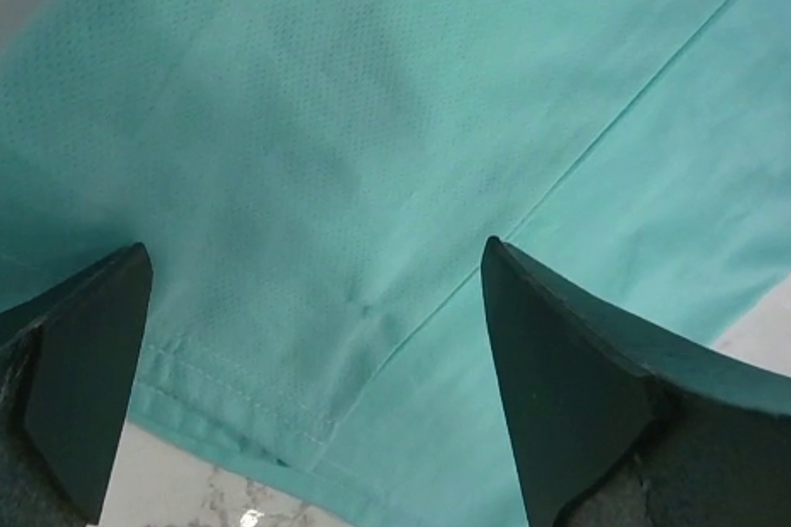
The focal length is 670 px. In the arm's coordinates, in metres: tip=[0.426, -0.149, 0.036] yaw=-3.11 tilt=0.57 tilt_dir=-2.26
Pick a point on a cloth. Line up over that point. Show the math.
Cloth: at (420, 11)
Where the gripper would land: (272, 207)
Offset right in the image: about 0.039 m
Offset up in the image: about 0.046 m
Image right, in the arm's axes = (cos(yaw), sin(yaw)) = (cos(-3.11), sin(-3.11)) = (-1.000, -0.032)
Image up, in the arm's axes = (-sin(yaw), cos(yaw)) = (0.032, -1.000)
Move = offset right * image right + offset up * image up = 0.039 * (-1.000, -0.032) + 0.046 * (0.032, -1.000) = (-0.038, -0.047) m
Goal = tip + move = (0.426, -0.149) + (-0.038, -0.047) = (0.388, -0.196) m
Distance to move = sqrt((-0.038)^2 + (-0.047)^2) = 0.060 m
Lined up before the move (within 0.02 m)? 0.060 >= 0.02, so no
